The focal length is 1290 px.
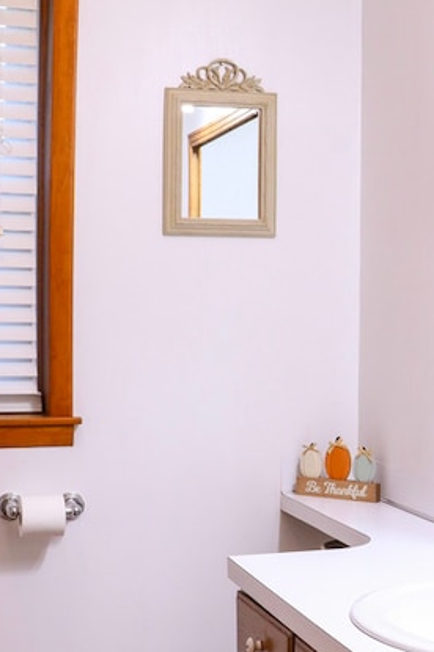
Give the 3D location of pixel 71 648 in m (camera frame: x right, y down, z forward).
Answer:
(-0.38, 0.84, 3.40)

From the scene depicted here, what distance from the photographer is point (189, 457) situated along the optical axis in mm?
3465

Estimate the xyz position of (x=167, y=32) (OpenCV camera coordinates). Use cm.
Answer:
(-13, -77, 343)

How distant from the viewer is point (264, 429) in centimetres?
352

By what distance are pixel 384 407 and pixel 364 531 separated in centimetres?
55

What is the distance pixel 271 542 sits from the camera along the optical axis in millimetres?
3519

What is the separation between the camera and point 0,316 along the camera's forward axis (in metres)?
3.37

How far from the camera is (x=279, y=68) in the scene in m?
3.51

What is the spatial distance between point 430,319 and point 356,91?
0.79m

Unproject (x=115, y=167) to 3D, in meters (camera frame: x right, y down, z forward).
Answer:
(-0.26, -0.41, 3.40)

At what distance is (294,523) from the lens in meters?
3.53

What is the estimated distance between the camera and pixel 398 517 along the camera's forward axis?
10.1 ft

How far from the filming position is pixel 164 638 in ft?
11.4

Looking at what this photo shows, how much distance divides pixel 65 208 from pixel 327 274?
733 millimetres

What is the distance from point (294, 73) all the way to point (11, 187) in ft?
2.67

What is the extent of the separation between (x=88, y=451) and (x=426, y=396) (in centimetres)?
90

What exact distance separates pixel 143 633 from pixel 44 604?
0.28m

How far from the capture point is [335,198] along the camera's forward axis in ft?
11.6
